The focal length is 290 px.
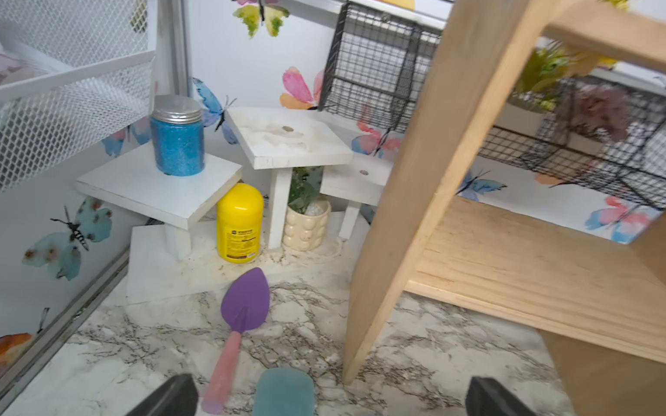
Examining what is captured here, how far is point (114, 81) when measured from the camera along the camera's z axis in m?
0.244

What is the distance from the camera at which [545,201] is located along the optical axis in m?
0.670

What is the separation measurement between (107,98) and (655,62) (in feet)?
1.244

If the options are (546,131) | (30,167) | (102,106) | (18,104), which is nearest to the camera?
(18,104)

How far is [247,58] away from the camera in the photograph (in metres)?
0.557

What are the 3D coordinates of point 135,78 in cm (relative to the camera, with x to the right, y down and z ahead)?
(-17.8, -10.9, 26.8)

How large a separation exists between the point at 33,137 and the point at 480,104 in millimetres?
281

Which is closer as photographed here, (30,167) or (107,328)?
(30,167)

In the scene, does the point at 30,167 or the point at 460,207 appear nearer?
the point at 30,167

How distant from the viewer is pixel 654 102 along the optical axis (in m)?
0.458

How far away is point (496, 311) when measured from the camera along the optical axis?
0.923 feet

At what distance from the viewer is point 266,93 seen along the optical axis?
1.920ft

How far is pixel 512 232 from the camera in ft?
1.270

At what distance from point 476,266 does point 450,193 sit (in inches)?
5.73

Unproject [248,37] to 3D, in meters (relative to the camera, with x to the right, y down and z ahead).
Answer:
(-0.151, -0.285, 0.540)

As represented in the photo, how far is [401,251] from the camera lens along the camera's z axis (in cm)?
26.2

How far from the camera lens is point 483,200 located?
681mm

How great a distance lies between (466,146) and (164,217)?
0.333 metres

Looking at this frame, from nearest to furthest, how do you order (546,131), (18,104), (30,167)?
(18,104) → (30,167) → (546,131)

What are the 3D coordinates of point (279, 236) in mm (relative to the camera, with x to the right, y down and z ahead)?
(-99, 51, 536)

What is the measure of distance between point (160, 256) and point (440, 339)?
486 millimetres

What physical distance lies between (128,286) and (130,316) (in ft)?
0.149

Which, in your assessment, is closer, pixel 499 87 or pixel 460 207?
pixel 499 87
